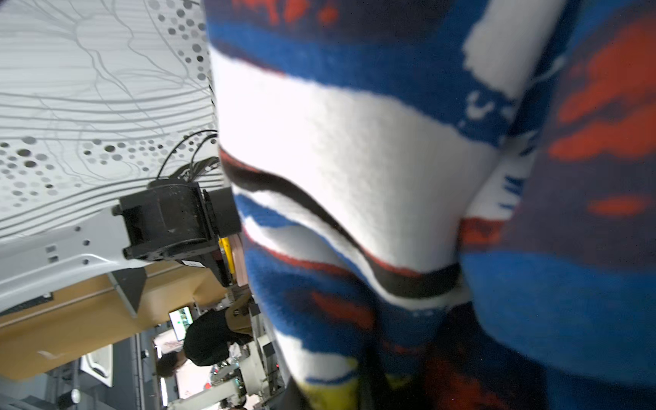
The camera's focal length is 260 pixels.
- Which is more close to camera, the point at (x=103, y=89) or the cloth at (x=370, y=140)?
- The cloth at (x=370, y=140).
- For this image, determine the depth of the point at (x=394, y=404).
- 2.5 inches.
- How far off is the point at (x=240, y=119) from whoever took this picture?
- 2.3 inches.
